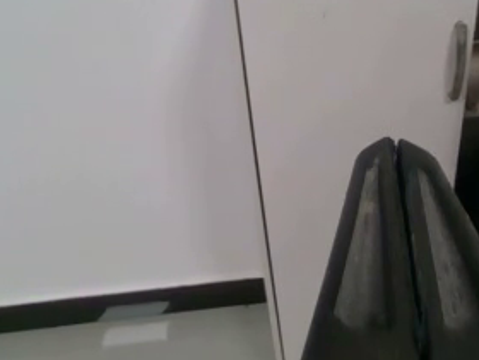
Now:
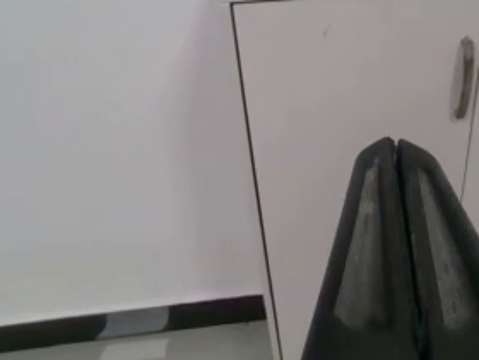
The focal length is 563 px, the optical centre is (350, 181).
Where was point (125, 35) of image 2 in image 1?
[130, 20]
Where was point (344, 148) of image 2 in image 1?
[345, 133]
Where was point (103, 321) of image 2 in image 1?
[106, 302]
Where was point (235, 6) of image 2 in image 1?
out of view
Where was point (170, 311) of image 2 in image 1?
[171, 293]
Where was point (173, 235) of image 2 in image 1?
[175, 219]
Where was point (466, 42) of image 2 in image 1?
[459, 26]
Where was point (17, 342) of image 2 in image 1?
[22, 323]
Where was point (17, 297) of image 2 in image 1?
[22, 279]
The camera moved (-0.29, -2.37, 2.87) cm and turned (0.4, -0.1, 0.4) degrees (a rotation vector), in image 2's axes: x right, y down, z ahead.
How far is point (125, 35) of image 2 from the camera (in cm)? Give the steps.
Same point in image 1: (130, 20)
Lens distortion: small
Without the rotation = (130, 20) rotated by (-0.4, 0.1, -0.4) degrees = (130, 26)
Parallax in y = 26 − 35 = -9 px, too small to triangulate
Depth ≈ 95.9 cm
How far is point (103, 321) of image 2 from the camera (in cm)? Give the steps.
Same point in image 1: (106, 302)
Lens distortion: small
Without the rotation = (106, 302) rotated by (-0.4, 0.1, -0.4) degrees = (108, 308)
Parallax in y = 308 − 321 = -13 px
Pixels from centre = 308 − 181 = 127 px
Depth = (focal length × move down − pixels from centre × move ahead) / parallax = (563 × (-2.37) − 127 × 2.87) / (-13) = (-1334.31 − 364.49) / (-13) = -1698.8 / (-13) = 130.7 cm
